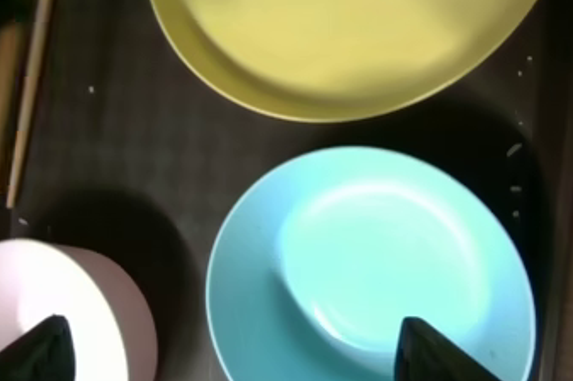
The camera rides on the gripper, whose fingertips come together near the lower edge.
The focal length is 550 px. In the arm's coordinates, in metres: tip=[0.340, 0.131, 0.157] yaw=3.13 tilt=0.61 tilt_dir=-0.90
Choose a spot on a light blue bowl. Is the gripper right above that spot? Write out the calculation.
Light blue bowl: at (359, 244)
Spot straight below the gripper: (378, 255)
Gap right in the picture ≈ -0.008 m
Gap up in the picture ≈ 0.004 m
Picture right, in the arm's axes = (cos(yaw), sin(yaw)) = (cos(3.13), sin(3.13)) = (-1.000, 0.012)
Picture up, in the arm's axes = (-sin(yaw), cos(yaw)) = (-0.012, -1.000)
Move = gap right × picture right + gap up × picture up = -0.008 × (-1.000, 0.012) + 0.004 × (-0.012, -1.000) = (0.008, -0.004) m
New position = tip + move = (0.340, 0.131) + (0.008, -0.004) = (0.348, 0.127) m
Distance to move = √(0.008² + (-0.004)²) = 0.009 m
Lined up (within 0.02 m)? 0.009 < 0.02, so yes
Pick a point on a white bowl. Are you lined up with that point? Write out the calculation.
White bowl: at (26, 281)
Spot straight below the gripper: (378, 255)
Gap right in the picture ≈ -0.186 m
Gap up in the picture ≈ -0.023 m
Picture right, in the arm's axes = (cos(yaw), sin(yaw)) = (cos(3.13), sin(3.13)) = (-1.000, 0.012)
Picture up, in the arm's axes = (-sin(yaw), cos(yaw)) = (-0.012, -1.000)
Move = gap right × picture right + gap up × picture up = -0.186 × (-1.000, 0.012) + (-0.023) × (-0.012, -1.000) = (0.186, 0.021) m
New position = tip + move = (0.340, 0.131) + (0.186, 0.021) = (0.526, 0.152) m
Distance to move = √(0.186² + 0.021²) = 0.187 m
Lined up (within 0.02 m)? 0.187 ≥ 0.02, so no
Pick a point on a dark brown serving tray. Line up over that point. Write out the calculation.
Dark brown serving tray: at (152, 153)
Spot straight below the gripper: (378, 255)
Gap right in the picture ≈ -0.117 m
Gap up in the picture ≈ 0.046 m
Picture right, in the arm's axes = (cos(yaw), sin(yaw)) = (cos(3.13), sin(3.13)) = (-1.000, 0.012)
Picture up, in the arm's axes = (-sin(yaw), cos(yaw)) = (-0.012, -1.000)
Move = gap right × picture right + gap up × picture up = -0.117 × (-1.000, 0.012) + 0.046 × (-0.012, -1.000) = (0.116, -0.047) m
New position = tip + move = (0.340, 0.131) + (0.116, -0.047) = (0.456, 0.084) m
Distance to move = √(0.116² + (-0.047)²) = 0.125 m
Lined up to begin with (within 0.02 m)? 0.125 ≥ 0.02, so no
